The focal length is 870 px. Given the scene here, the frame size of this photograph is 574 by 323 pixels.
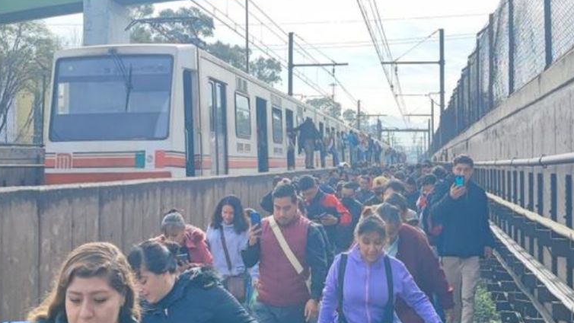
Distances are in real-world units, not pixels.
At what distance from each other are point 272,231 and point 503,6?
31.4ft

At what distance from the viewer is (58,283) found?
2.97m

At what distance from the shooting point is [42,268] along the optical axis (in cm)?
661

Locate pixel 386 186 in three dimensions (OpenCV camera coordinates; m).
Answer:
(1.13, 0.28, 9.89)

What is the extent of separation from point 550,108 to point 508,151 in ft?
13.3

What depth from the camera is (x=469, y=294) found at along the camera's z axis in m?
9.29

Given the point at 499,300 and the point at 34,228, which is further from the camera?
the point at 499,300

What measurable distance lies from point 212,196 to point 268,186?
180 inches

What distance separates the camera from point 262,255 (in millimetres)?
6934

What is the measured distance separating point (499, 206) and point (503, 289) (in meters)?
1.78

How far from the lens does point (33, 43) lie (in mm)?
42962

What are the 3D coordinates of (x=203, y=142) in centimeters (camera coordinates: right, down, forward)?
(-138, -31, 1444)

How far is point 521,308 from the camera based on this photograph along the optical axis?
939 cm

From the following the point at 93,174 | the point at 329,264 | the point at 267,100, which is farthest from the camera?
the point at 267,100

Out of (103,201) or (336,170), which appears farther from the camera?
(336,170)

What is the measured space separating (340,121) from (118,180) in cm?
2405

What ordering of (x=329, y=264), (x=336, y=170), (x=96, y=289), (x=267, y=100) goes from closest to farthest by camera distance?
1. (x=96, y=289)
2. (x=329, y=264)
3. (x=336, y=170)
4. (x=267, y=100)

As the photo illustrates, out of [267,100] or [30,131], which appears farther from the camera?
[30,131]

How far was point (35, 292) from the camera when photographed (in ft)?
21.4

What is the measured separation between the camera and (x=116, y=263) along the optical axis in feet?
9.81

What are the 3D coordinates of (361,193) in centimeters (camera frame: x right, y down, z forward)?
(117, 50, 1359)

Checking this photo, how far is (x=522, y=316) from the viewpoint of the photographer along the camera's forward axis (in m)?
9.10

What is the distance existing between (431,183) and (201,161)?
433 cm
